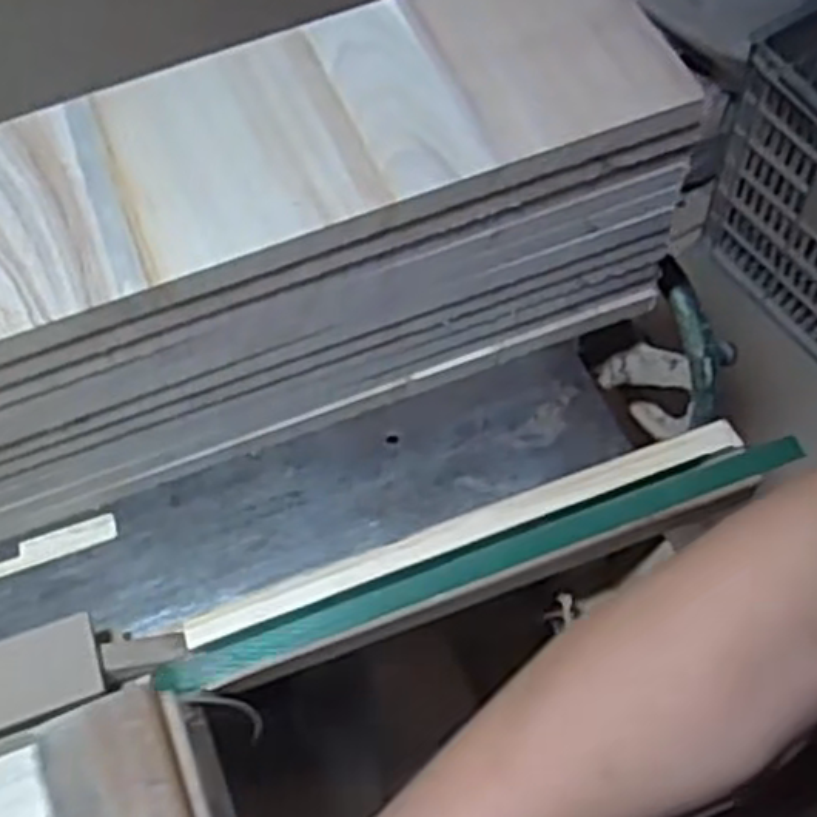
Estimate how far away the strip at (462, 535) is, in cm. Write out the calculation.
Endpoints: (180, 633), (737, 433)
Real size ≈ 33.5 cm
Size in the image = √((737 - 180)² + (633 - 433)²) = 592 px
Focal length ≈ 1100 px
Depth = focal length × real size / size in the image = 1100 × 33.5 / 592 = 62.2 cm
